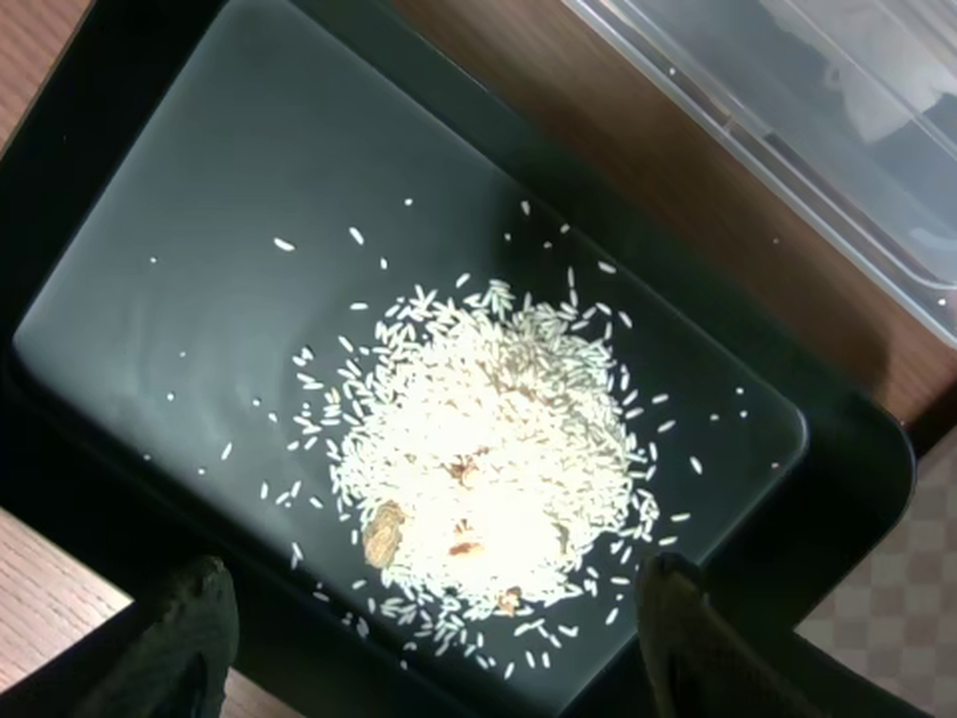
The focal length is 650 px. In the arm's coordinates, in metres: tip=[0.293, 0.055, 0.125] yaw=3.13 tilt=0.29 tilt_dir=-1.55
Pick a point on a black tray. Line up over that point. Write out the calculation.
Black tray: pixel (290, 146)
Where the gripper would land: (430, 397)
Gap right in the image: about -0.048 m
Gap up in the image: about 0.083 m
Image right, in the arm's axes = (cos(yaw), sin(yaw)) = (cos(3.13), sin(3.13)) = (-1.000, 0.012)
Image up, in the arm's axes = (-sin(yaw), cos(yaw)) = (-0.012, -1.000)
Move = gap right * image right + gap up * image up = -0.048 * (-1.000, 0.012) + 0.083 * (-0.012, -1.000) = (0.047, -0.084) m
Goal = tip + move = (0.293, 0.055) + (0.047, -0.084) = (0.340, -0.029) m
Length of the move = sqrt(0.047^2 + (-0.084)^2) = 0.096 m
Lined up already (within 0.02 m)? 0.096 >= 0.02, so no
